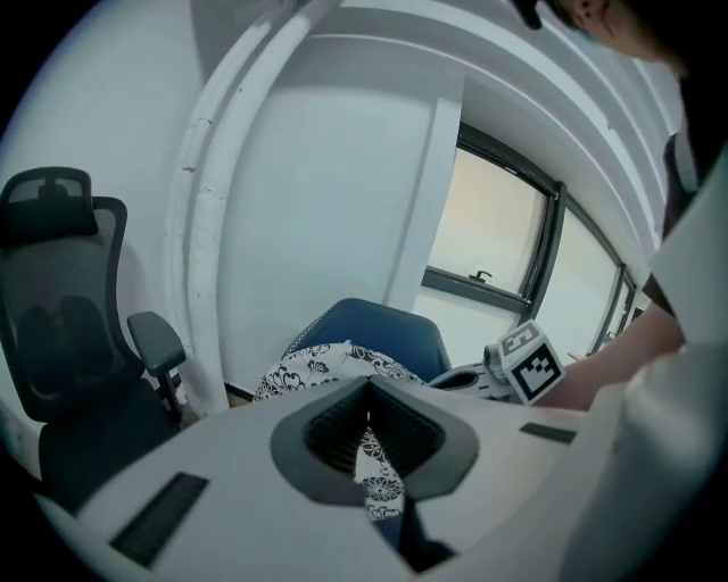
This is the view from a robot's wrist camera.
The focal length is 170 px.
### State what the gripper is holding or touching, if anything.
The gripper's jaws are closing on a piece of white fabric with a black floral pattern.

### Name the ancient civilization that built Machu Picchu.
The Inca

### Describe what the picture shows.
A fisheye view from a gripper shows patterned black-and-white fabric on a blue chair, with a black office chair, white pipes, dark-framed windows and part of a person nearby.

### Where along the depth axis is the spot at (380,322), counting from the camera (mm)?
Around 421 mm.

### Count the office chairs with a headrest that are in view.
One

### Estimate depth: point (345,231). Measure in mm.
Around 538 mm.

